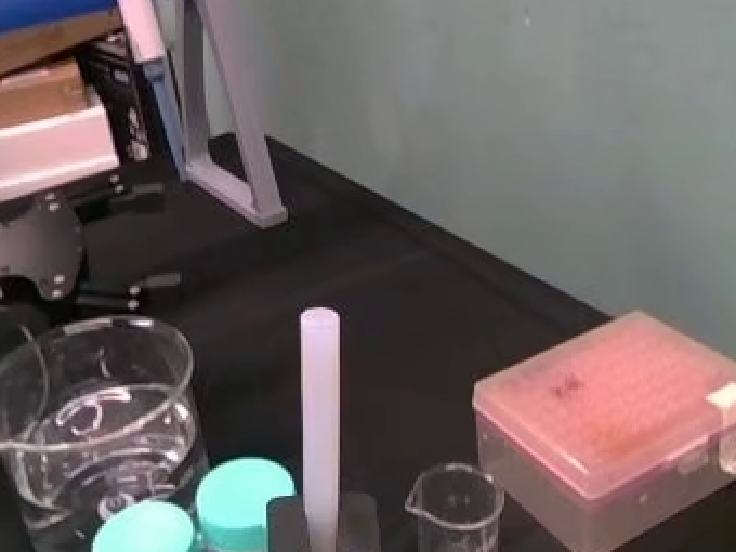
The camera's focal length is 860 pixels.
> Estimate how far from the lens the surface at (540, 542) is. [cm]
42.8 cm
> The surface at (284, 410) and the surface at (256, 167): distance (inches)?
10.7 in
